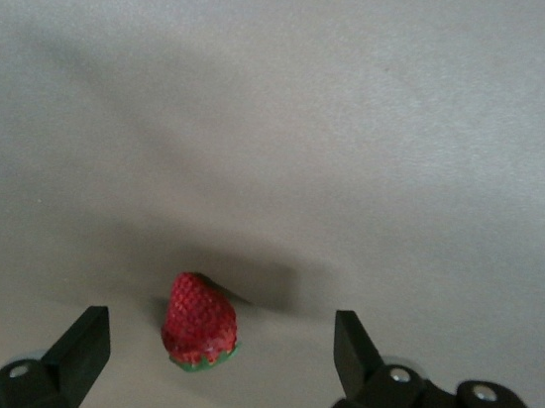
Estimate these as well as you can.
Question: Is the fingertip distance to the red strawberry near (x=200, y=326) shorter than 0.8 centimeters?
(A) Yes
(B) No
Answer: (B)

